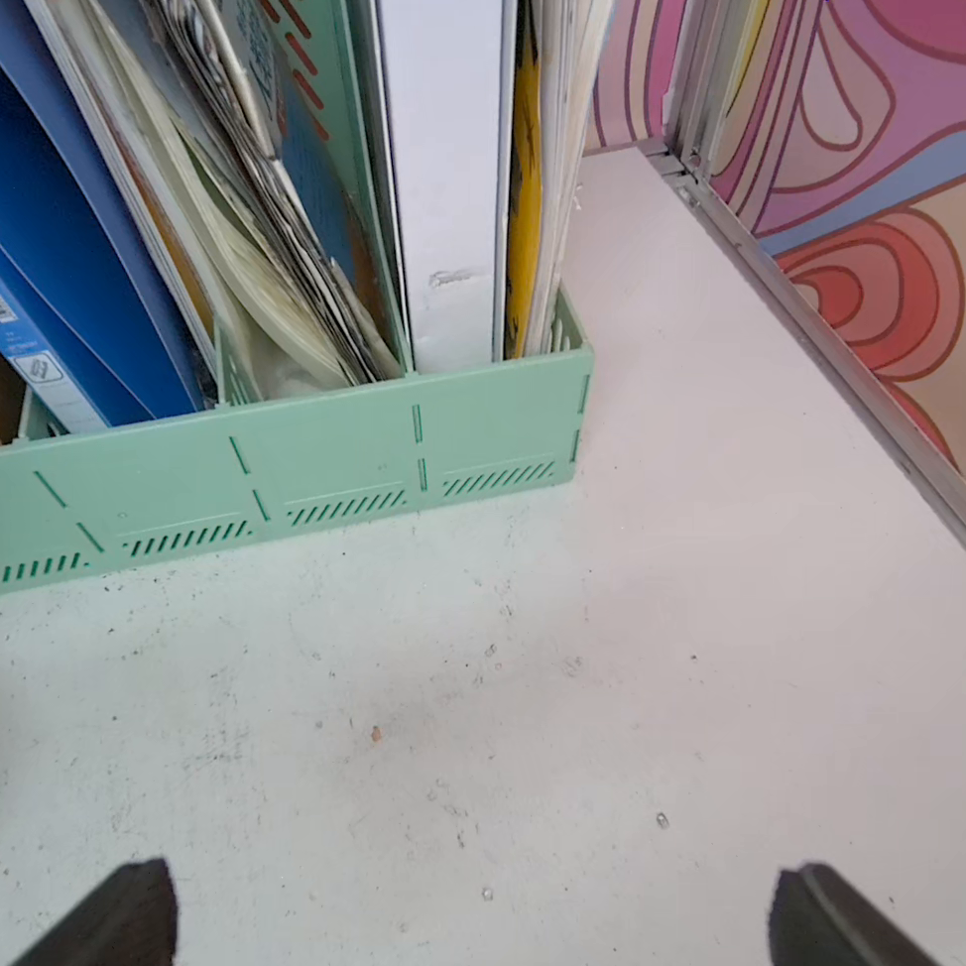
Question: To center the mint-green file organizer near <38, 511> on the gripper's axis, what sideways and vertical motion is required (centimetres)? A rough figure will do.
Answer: left: 20 centimetres, down: 4 centimetres

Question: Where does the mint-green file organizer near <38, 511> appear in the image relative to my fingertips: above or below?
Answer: above

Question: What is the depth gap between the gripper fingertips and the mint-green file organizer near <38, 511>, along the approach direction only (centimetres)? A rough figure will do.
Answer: 20 centimetres

